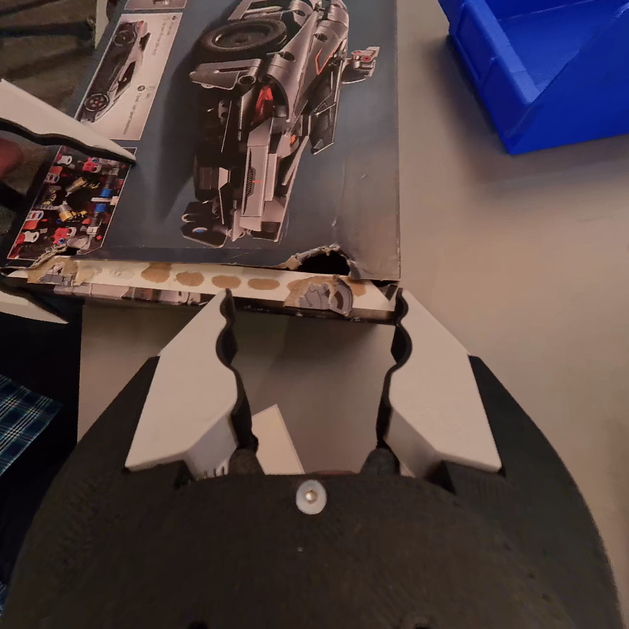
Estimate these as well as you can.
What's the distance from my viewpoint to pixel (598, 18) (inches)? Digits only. 10.9
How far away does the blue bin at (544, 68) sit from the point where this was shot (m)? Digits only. 0.266
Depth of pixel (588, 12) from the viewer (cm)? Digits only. 28.1
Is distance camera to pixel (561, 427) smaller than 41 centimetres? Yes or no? yes
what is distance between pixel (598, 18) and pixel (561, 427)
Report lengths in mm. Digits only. 422
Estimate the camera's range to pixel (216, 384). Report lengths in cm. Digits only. 7.7
